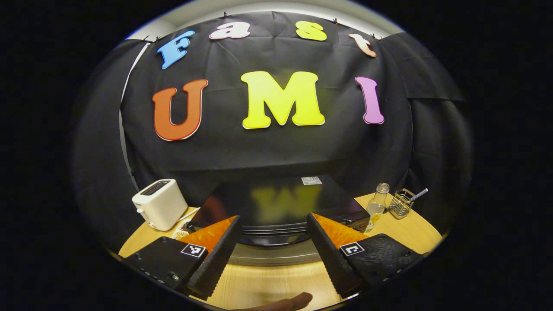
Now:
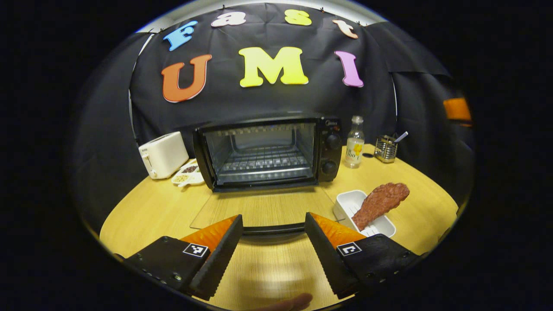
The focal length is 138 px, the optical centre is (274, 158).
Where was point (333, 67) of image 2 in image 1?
[352, 99]
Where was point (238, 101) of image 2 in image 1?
[241, 147]
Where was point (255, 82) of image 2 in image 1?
[261, 122]
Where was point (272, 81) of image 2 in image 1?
[282, 121]
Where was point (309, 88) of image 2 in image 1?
[325, 129]
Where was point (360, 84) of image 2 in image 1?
[381, 119]
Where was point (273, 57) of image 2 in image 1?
[283, 86]
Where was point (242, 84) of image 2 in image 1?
[245, 125]
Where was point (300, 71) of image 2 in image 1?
[315, 107]
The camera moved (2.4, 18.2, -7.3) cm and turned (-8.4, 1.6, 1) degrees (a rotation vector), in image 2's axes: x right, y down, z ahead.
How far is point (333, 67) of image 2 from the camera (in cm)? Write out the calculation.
In image 1: (352, 99)
Lens distortion: too large to triangulate
Estimated depth ≈ 55.1 cm
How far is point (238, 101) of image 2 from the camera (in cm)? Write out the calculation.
In image 1: (241, 147)
Lens distortion: too large to triangulate
Estimated depth ≈ 60.5 cm
